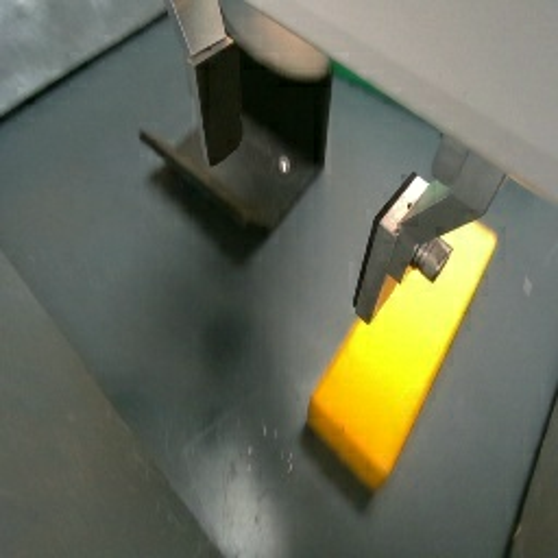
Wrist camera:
How far from the camera would you say the surface at (378,323) is? (in centimeters) Round it.
21 cm.
how far away is the surface at (306,441) from the camera in this shot
(in centimeters) Round it.
21 cm.
Please report the distance between the lens and the surface at (127,301). (in centimeters) Round it.
26 cm.
What depth would a depth sensor at the camera report for the surface at (508,506)? (in centimeters) Round it.
19 cm.
I want to know how far the surface at (175,389) is from the camera. (in centimeters) Round it.
22 cm.
